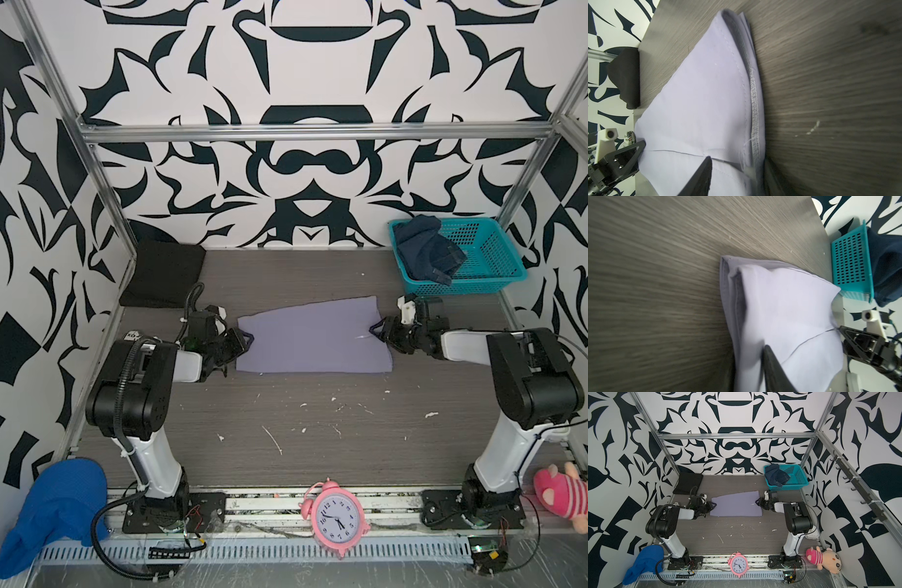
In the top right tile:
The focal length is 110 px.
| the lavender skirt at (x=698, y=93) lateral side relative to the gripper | left |
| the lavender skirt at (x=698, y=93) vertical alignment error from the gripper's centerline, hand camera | 3 cm up |
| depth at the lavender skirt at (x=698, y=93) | 14 cm |
